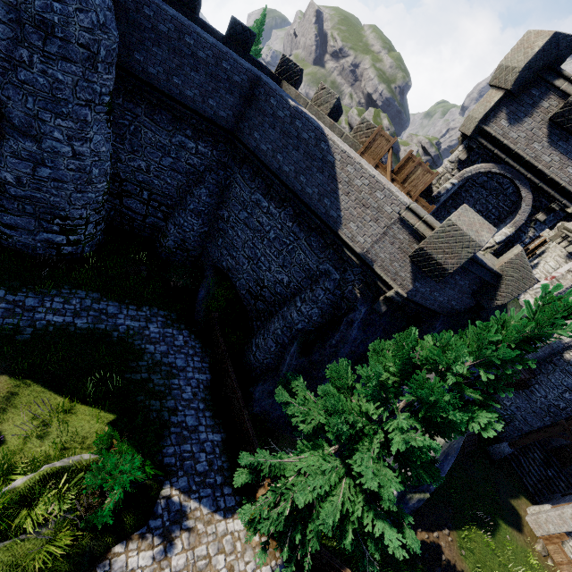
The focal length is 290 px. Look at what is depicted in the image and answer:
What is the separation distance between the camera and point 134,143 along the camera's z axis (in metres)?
13.8

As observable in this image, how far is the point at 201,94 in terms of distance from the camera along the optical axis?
12.2 meters

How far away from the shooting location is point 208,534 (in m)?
8.17

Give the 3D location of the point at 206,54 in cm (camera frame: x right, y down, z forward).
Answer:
(-318, -920, 1138)

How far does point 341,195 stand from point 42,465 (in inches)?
496

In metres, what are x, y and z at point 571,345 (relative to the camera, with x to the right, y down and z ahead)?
(20.05, 4.17, 20.08)

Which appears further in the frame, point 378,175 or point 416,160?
point 416,160

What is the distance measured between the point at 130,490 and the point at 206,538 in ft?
10.1

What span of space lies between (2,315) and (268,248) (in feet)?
35.3

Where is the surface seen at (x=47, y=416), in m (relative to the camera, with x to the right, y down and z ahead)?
(-7.44, 4.09, 8.93)

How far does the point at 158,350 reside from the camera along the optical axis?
1265 centimetres

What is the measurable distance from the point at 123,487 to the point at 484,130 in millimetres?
16982

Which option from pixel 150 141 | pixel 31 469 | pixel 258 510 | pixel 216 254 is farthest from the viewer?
pixel 216 254

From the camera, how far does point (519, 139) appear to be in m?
11.2

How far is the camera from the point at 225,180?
49.1ft

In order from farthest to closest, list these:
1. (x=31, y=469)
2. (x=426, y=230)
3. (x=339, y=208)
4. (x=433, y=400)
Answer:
(x=339, y=208) > (x=426, y=230) > (x=31, y=469) > (x=433, y=400)

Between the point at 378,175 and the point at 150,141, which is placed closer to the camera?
the point at 378,175

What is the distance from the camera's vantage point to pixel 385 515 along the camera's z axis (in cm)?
701

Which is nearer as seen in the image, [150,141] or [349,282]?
[349,282]

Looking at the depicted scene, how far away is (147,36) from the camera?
10891mm

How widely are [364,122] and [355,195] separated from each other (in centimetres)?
571

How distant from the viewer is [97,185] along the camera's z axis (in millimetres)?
12281

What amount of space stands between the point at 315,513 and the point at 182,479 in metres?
4.15
